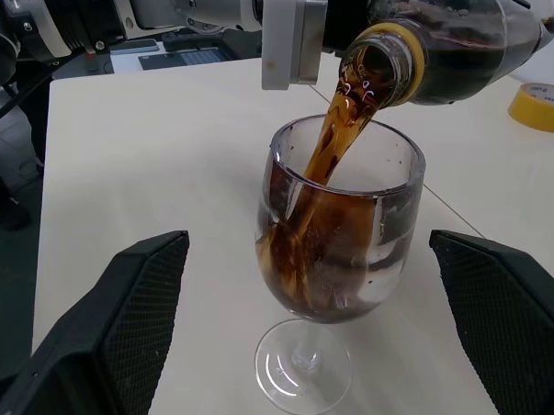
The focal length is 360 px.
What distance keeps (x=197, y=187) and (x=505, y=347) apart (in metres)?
0.33

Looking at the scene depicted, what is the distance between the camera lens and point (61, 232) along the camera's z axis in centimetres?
32.3

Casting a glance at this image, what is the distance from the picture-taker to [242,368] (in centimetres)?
24.2

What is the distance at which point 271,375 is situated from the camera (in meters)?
0.24

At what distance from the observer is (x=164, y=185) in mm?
375

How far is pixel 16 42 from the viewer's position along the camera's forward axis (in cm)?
22.0

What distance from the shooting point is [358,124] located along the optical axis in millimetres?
140

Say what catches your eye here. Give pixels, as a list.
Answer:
- drink [337,134]

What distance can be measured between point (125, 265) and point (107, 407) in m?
0.03

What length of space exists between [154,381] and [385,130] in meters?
0.13

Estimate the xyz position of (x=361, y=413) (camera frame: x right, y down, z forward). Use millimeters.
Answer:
(53, 130, 225)

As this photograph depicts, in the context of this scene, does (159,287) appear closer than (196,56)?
Yes

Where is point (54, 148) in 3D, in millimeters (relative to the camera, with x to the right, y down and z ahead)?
(-267, -71, 423)

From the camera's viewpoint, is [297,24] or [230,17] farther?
[230,17]

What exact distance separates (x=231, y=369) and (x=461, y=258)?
0.20 meters

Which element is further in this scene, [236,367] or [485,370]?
[236,367]

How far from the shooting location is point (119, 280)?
6.9 centimetres

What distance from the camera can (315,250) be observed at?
142 mm
